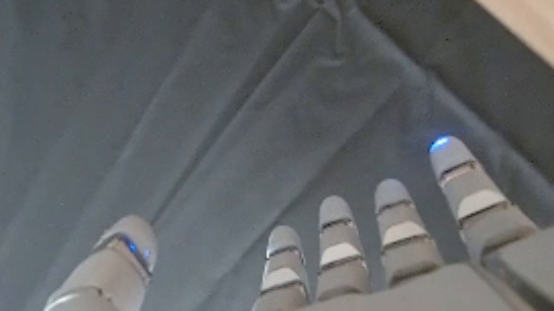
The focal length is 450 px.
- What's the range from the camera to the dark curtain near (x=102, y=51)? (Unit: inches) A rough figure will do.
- 21 in
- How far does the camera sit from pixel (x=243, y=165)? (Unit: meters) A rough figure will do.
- 0.49 m
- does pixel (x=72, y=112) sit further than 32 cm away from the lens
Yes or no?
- yes
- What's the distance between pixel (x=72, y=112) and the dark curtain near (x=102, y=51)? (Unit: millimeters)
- 83 mm
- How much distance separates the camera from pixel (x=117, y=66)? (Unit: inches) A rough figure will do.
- 21 in
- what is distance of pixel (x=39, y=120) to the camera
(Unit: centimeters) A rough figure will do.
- 57 cm
